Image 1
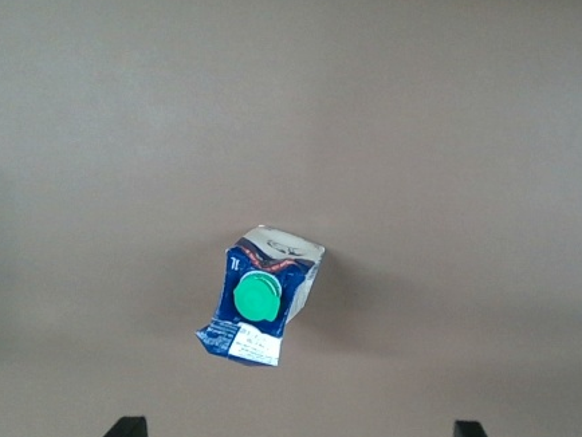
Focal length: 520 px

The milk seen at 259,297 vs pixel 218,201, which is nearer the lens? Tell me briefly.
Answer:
Should be the milk seen at 259,297.
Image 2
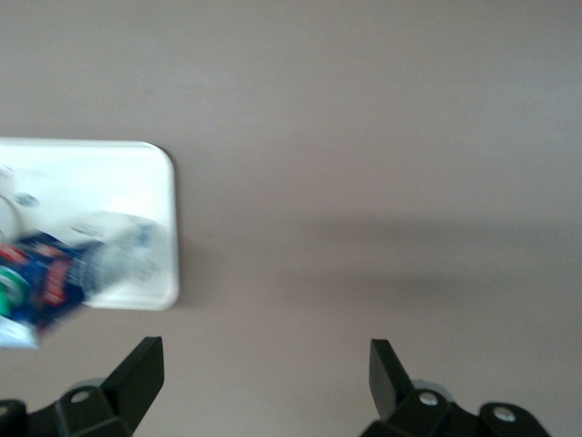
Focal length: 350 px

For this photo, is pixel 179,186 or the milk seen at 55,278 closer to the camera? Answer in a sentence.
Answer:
The milk seen at 55,278 is closest.
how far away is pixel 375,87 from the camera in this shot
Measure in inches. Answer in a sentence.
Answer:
I'd estimate 16.2 inches.
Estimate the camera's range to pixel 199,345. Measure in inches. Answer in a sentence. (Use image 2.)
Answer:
It's about 19.3 inches away.
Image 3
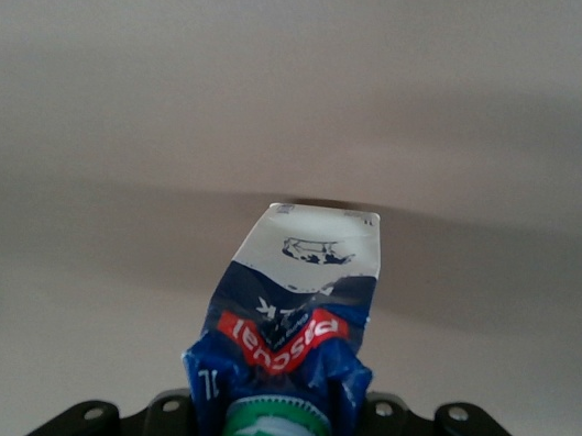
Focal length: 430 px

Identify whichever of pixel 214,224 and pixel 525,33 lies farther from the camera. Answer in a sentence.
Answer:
The more distant is pixel 214,224.
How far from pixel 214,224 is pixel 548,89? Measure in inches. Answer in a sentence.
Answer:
I get 9.6 inches.
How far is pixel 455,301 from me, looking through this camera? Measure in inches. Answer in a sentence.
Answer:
I'd estimate 12.6 inches.
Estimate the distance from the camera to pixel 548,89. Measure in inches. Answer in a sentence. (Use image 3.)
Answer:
Its depth is about 9.9 inches.
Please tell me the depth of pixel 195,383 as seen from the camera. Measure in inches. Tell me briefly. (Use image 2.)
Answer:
About 19.7 inches from the camera.
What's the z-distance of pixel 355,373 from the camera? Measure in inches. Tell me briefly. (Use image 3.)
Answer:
4.3 inches or so.
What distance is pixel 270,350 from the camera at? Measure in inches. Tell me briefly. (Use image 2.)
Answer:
Looks like 19.1 inches.
